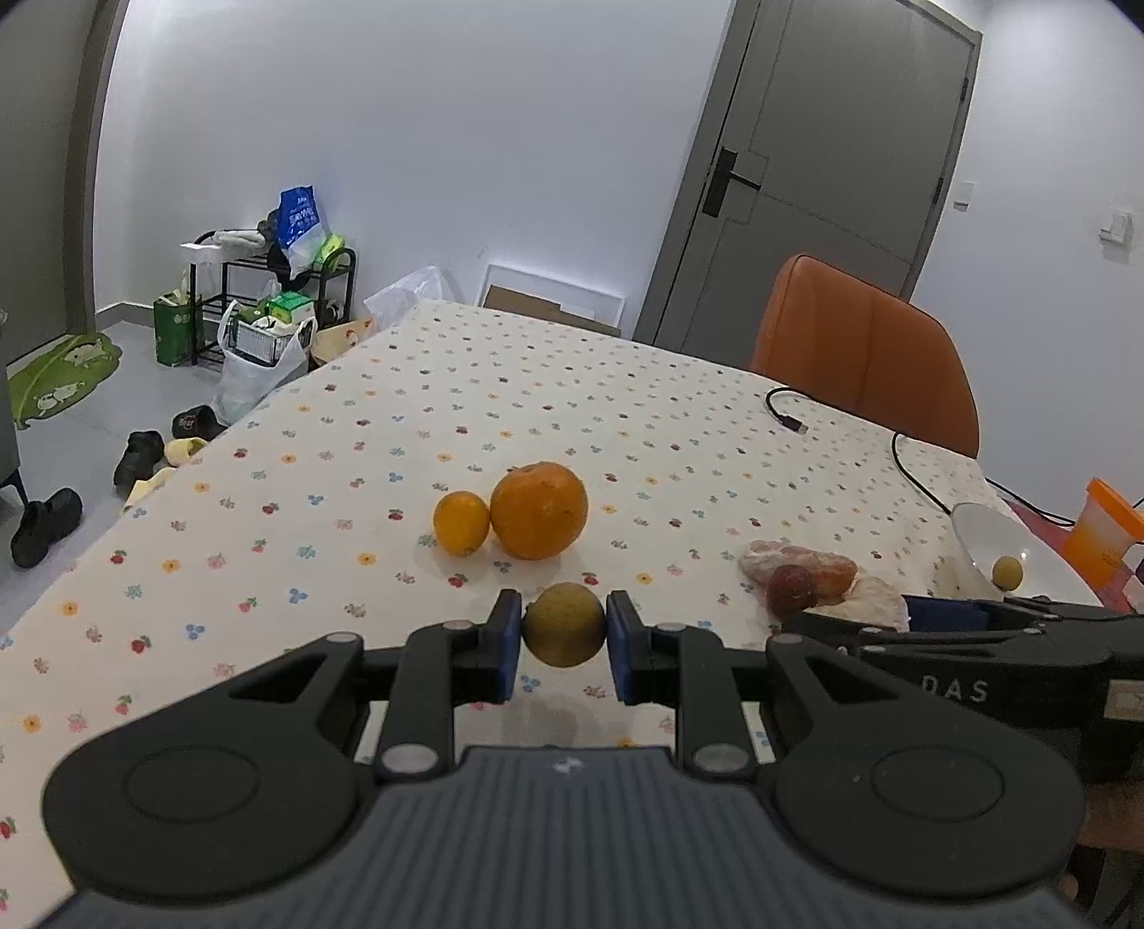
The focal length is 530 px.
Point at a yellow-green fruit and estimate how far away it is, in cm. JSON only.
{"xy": [565, 630], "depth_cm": 13.6}
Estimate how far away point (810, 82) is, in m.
1.207
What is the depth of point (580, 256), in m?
1.603
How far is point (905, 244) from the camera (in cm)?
142.5
